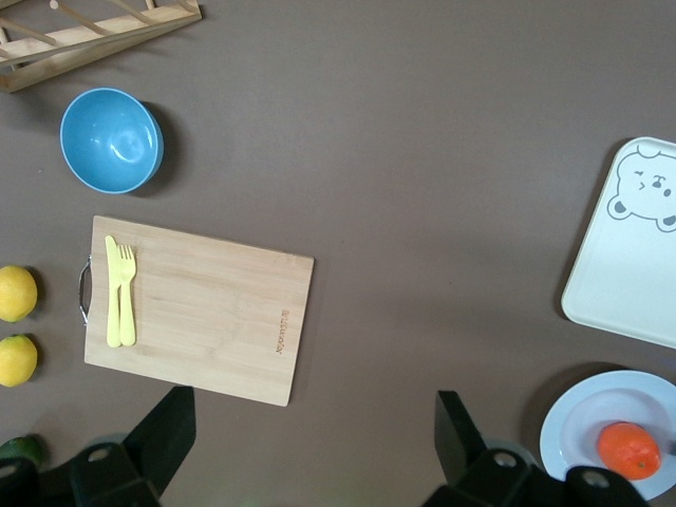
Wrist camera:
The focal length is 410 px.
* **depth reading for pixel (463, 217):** 576 millimeters
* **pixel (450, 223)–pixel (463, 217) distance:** 20 millimeters
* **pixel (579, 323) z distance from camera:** 587 millimeters
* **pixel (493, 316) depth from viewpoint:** 600 millimeters
